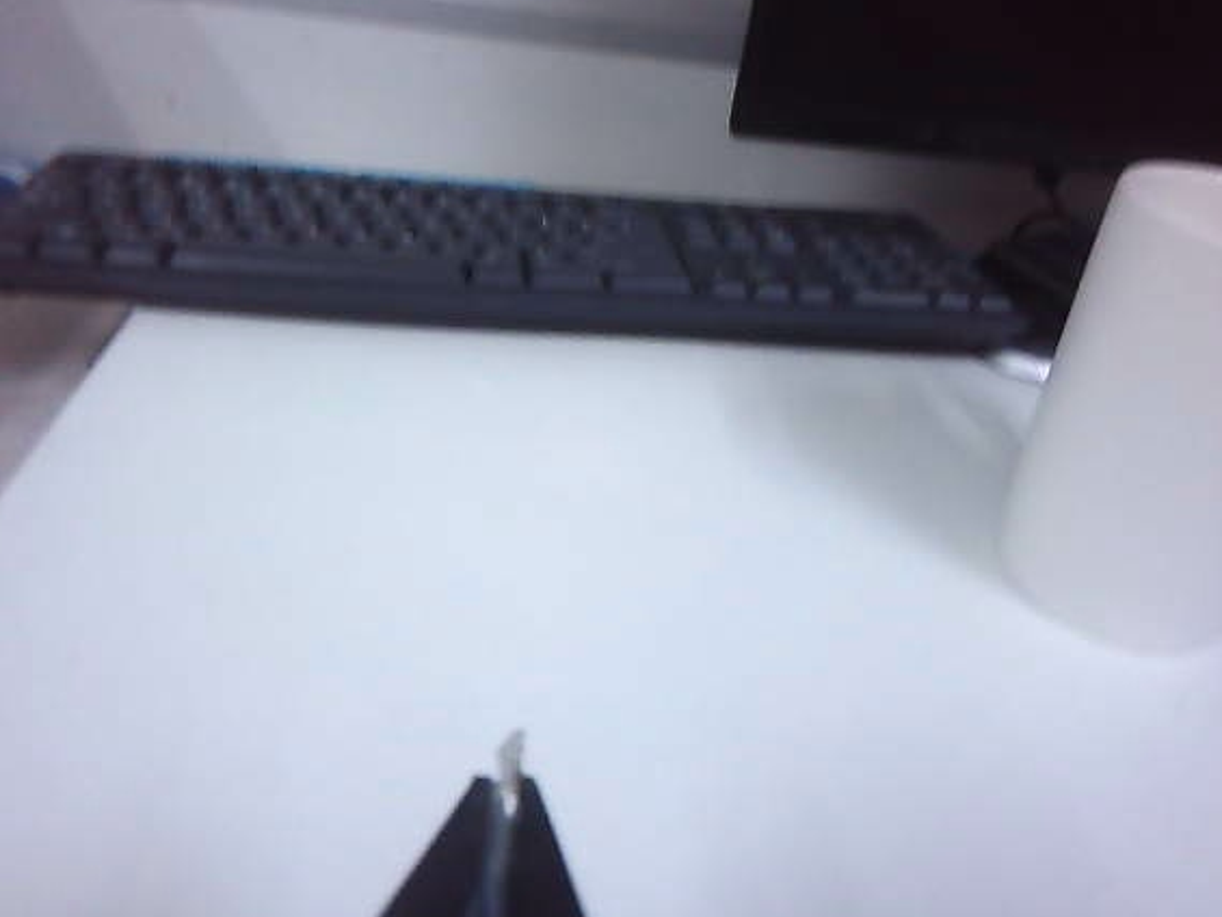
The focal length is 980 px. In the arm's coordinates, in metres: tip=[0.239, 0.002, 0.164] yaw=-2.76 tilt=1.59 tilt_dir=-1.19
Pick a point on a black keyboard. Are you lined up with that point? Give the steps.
Black keyboard: pixel (189, 232)
Spot straight below the gripper: below the picture
Gap right in the picture ≈ -0.140 m
Gap up in the picture ≈ 0.287 m
Picture right, in the arm's axes = (cos(yaw), sin(yaw)) = (cos(-2.76), sin(-2.76)) = (-0.928, -0.372)
Picture up, in the arm's axes = (-sin(yaw), cos(yaw)) = (0.372, -0.928)
Move = gap right · picture right + gap up · picture up = -0.140 · (-0.928, -0.372) + 0.287 · (0.372, -0.928) = (0.237, -0.214) m
New position = tip + move = (0.239, 0.002) + (0.237, -0.214) = (0.476, -0.212) m
Length of the move = √(0.237² + (-0.214)²) = 0.319 m
Lined up (within 0.02 m)? 0.319 ≥ 0.02, so no
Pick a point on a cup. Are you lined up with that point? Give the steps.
Cup: pixel (1140, 517)
Spot straight below the gripper: below the picture
Gap right in the picture ≈ 0.168 m
Gap up in the picture ≈ 0.169 m
Picture right, in the arm's axes = (cos(yaw), sin(yaw)) = (cos(-2.76), sin(-2.76)) = (-0.928, -0.372)
Picture up, in the arm's axes = (-sin(yaw), cos(yaw)) = (0.372, -0.928)
Move = gap right · picture right + gap up · picture up = 0.168 · (-0.928, -0.372) + 0.169 · (0.372, -0.928) = (-0.093, -0.219) m
New position = tip + move = (0.239, 0.002) + (-0.093, -0.219) = (0.146, -0.217) m
Length of the move = √((-0.093)² + (-0.219)²) = 0.238 m
Lined up (within 0.02 m)? 0.238 ≥ 0.02, so no
